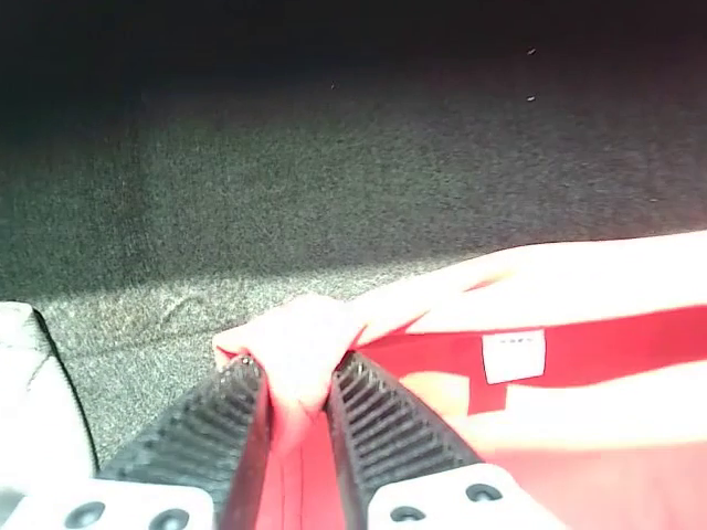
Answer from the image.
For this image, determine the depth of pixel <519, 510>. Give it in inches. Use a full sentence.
The estimated depth of pixel <519, 510> from the camera is 2.8 inches.
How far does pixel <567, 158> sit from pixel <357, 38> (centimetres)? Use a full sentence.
Taking depth into account, pixel <357, 38> and pixel <567, 158> are 9.7 centimetres apart.
